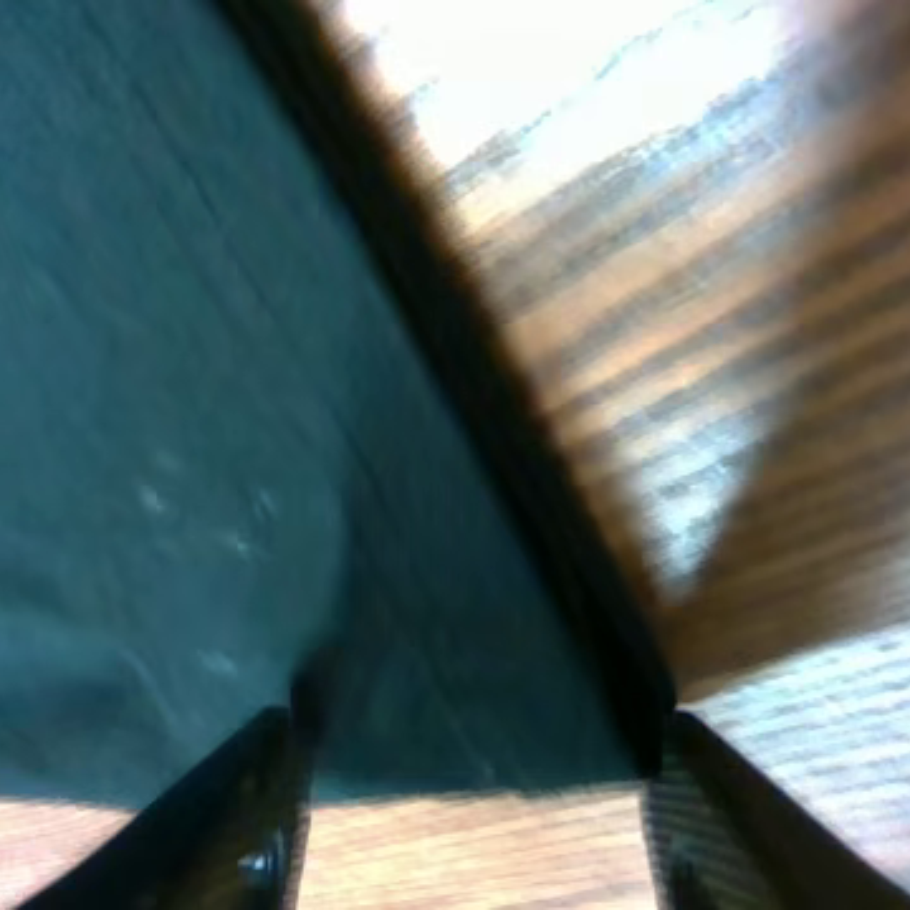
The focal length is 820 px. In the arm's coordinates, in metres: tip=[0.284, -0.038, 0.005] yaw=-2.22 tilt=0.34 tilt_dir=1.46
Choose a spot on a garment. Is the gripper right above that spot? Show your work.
Garment: pixel (79, 476)
Going straight down, the gripper lands at: (499, 674)
Offset right in the image: about -0.056 m
Offset up in the image: about 0.020 m
Image right, in the arm's axes = (cos(yaw), sin(yaw)) = (cos(-2.22), sin(-2.22)) = (-0.605, -0.797)
Image up, in the arm's axes = (-sin(yaw), cos(yaw)) = (0.797, -0.605)
Move = offset right * image right + offset up * image up = -0.056 * (-0.605, -0.797) + 0.020 * (0.797, -0.605) = (0.050, 0.033) m
Goal = tip + move = (0.284, -0.038) + (0.050, 0.033) = (0.334, -0.005) m
Distance to move = sqrt(0.050^2 + 0.033^2) = 0.060 m
Lined up (within 0.02 m)? 0.060 >= 0.02, so no
